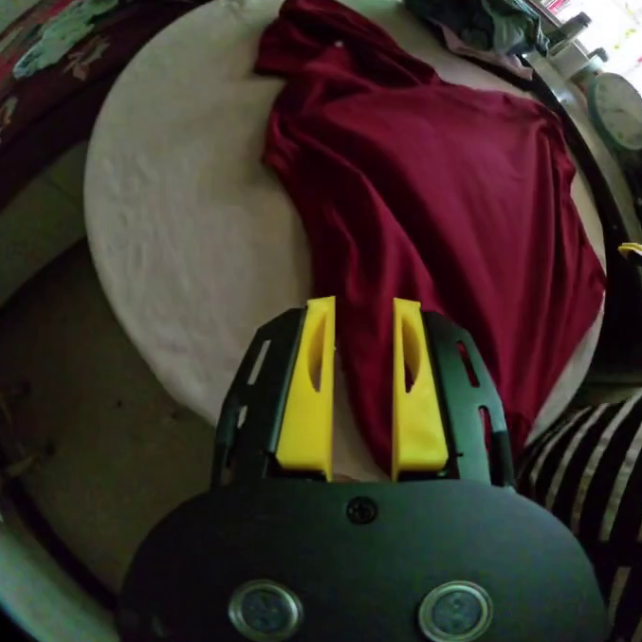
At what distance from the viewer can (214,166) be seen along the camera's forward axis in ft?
0.750

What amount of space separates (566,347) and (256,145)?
498 mm

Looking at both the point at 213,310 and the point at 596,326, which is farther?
the point at 596,326

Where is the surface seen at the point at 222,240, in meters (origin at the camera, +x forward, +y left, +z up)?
(0.226, 0.089, 0.070)

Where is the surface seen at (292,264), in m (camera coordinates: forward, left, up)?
(0.237, 0.026, 0.050)

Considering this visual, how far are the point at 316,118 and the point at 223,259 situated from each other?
0.584 ft

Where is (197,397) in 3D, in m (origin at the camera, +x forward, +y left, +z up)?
(0.214, 0.106, -0.065)

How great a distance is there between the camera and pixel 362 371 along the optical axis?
0.220 metres

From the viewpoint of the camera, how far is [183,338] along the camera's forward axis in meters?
0.215

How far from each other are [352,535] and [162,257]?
9.65 inches

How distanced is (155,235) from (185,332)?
0.303ft

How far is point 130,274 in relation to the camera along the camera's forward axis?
20.8 centimetres

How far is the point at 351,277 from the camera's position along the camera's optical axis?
0.221 meters

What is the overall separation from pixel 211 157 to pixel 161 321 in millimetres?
163

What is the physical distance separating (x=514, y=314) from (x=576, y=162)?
610 millimetres

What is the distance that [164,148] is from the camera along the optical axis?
8.60 inches

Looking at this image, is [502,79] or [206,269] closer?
[206,269]

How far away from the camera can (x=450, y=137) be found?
0.905ft

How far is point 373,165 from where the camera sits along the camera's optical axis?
0.787ft

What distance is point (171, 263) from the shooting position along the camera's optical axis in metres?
0.216
